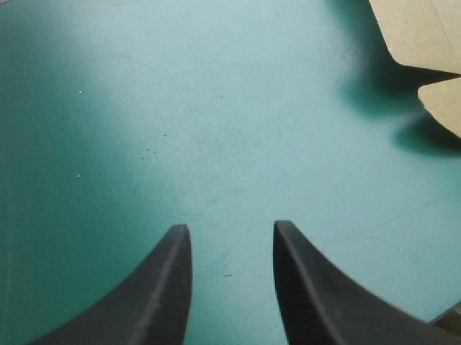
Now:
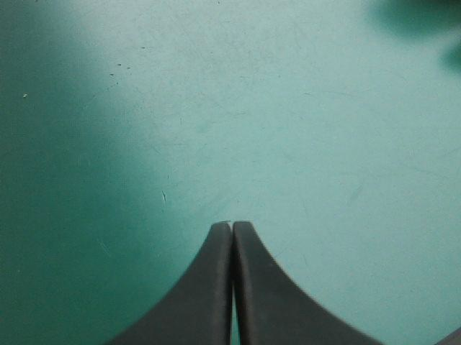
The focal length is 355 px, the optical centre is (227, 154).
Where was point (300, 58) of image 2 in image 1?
[282, 145]
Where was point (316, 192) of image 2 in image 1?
hidden
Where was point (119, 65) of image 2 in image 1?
[148, 150]
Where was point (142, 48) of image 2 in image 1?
[164, 136]
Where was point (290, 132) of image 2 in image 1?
[274, 205]
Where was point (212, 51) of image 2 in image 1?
[216, 138]
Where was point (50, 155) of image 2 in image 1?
[100, 224]
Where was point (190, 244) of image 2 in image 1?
[204, 292]
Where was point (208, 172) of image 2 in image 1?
[215, 237]
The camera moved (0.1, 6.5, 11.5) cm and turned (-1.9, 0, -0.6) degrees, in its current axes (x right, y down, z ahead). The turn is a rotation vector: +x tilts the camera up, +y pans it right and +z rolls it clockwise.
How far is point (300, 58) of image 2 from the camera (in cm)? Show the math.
Same point in image 1: (282, 145)
Lens distortion: small
Without the rotation = (282, 145) rotated by (1.9, 0, 0.6) degrees = (282, 134)
Parallax in y = 134 - 58 = 76 px
Pixels from centre = 134 - 154 = -20 px
Depth = (focal length * move down - pixels from centre * move ahead) / parallax = (355 * 6.5 - (-20) * 11.5) / 76 = (2307.5 - (-230)) / 76 = 2537.5 / 76 = 33.4 cm
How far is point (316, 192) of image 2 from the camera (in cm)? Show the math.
Same point in image 1: hidden, so can't triangulate
Estimated depth ≈ 27.1 cm
